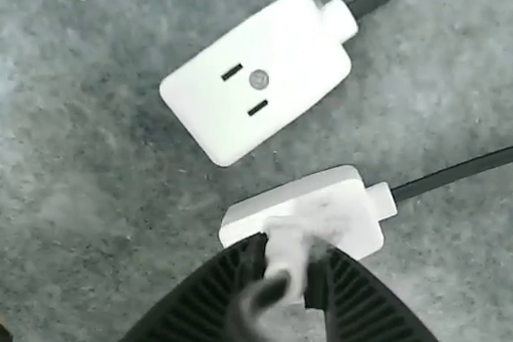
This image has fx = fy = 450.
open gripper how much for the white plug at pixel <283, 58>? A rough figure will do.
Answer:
roughly 3 cm
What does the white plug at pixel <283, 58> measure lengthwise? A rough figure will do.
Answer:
roughly 6 cm
